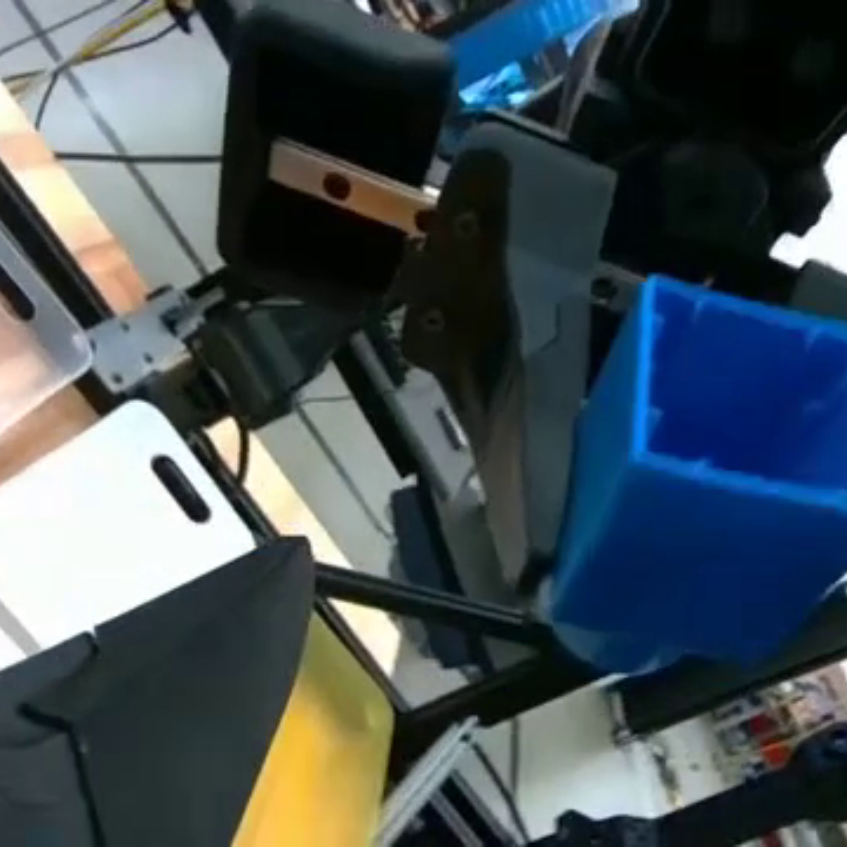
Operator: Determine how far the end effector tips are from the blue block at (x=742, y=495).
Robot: 1.3 in
